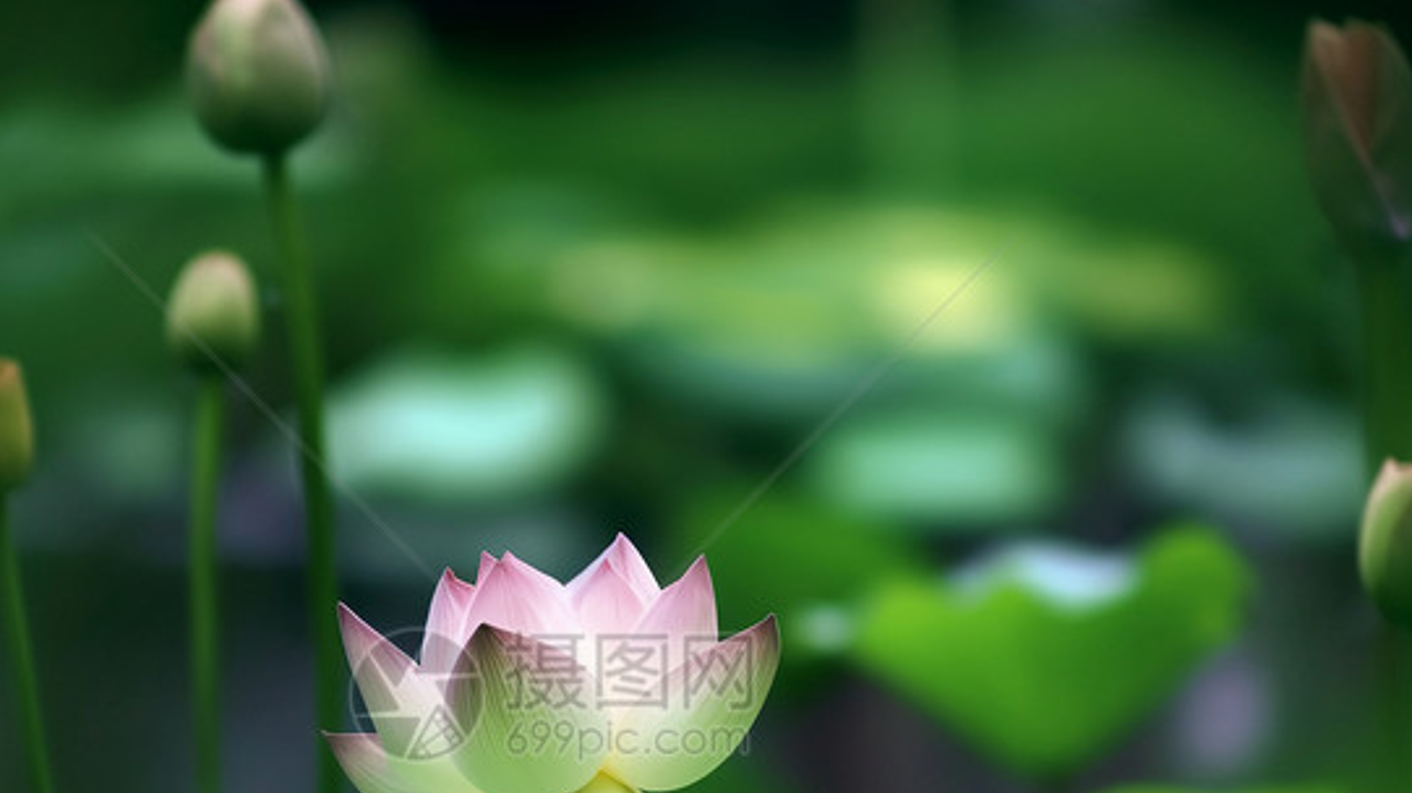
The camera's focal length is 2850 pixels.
Q1. What's the spatial distance between the lotus flower located at [557, 710] and the green flower stem located at [311, 515]? A rough figure will do.
A1. 0.4 metres.

Q2. Which has the larger distance to the camera, the green flower stem located at [311, 515] or the lotus flower?
A2. The green flower stem.

